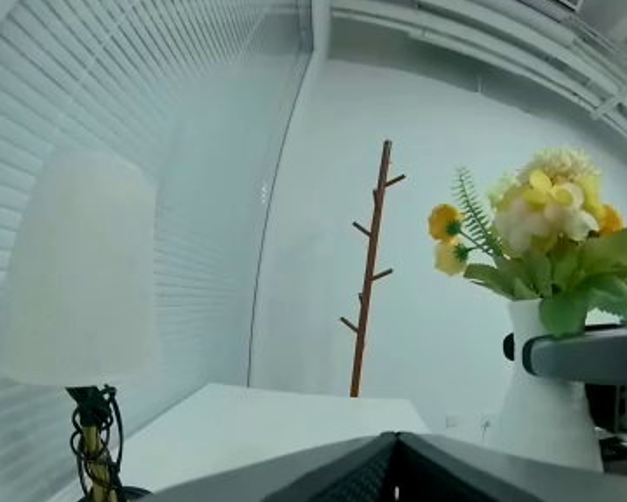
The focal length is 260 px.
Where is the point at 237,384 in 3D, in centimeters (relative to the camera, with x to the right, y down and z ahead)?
(-33.7, 53.3, 102.6)

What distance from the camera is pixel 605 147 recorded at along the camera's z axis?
145.2 cm

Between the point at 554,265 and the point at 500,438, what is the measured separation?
138mm

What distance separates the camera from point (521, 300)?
0.484ft

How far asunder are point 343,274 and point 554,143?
196.2 cm

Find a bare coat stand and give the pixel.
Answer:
(373, 274)

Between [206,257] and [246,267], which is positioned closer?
[206,257]

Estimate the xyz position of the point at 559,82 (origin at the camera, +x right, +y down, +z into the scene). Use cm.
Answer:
(159.7, -132.7, 123.3)

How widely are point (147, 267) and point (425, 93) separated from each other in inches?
78.20

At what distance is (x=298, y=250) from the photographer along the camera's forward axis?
1486 mm

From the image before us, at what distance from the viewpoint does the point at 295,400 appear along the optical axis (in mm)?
698

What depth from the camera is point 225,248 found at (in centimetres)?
91.9

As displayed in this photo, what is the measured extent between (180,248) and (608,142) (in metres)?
3.281

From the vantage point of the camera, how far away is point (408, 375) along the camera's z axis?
1.301 metres

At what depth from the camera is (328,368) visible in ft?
4.443

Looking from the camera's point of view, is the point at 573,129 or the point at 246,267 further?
the point at 573,129

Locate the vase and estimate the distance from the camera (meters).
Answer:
(547, 396), 0.110 meters

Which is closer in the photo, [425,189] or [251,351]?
[251,351]

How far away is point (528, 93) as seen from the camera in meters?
1.588
